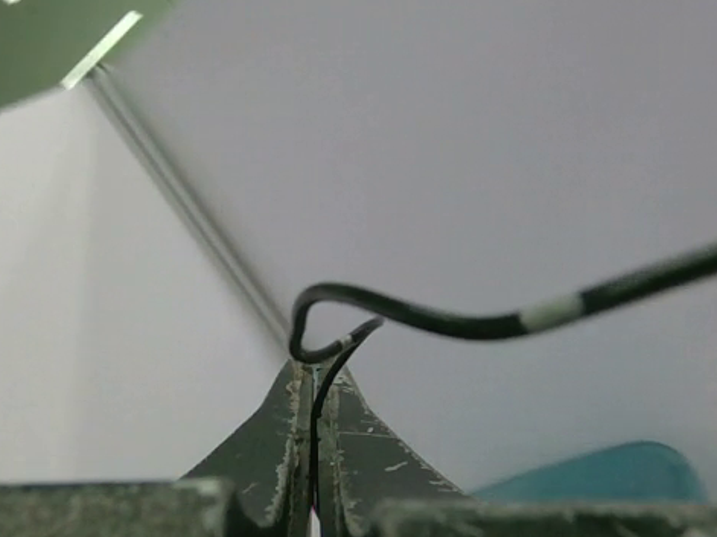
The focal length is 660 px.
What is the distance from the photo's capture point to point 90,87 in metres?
0.95

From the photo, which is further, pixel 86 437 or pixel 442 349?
pixel 442 349

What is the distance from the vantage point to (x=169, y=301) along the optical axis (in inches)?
36.29

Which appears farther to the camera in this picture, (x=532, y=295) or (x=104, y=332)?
(x=532, y=295)

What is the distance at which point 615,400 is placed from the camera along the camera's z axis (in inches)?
36.24

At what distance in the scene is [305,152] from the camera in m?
0.91

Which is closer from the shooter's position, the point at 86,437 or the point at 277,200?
the point at 86,437

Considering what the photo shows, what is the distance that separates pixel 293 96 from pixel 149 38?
0.23 m

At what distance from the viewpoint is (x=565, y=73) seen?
749 millimetres

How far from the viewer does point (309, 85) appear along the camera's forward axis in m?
0.86

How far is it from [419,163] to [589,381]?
382mm

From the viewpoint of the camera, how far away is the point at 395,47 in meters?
0.80

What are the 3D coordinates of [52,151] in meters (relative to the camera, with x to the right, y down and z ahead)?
(-0.412, -0.158, 0.861)

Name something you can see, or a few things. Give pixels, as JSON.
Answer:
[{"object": "black cable", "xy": [422, 320]}]

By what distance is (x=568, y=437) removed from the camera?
976 millimetres

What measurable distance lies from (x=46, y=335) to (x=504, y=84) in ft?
2.01

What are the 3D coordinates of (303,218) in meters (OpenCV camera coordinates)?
(-0.081, -0.073, 0.956)

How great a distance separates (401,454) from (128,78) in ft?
3.20
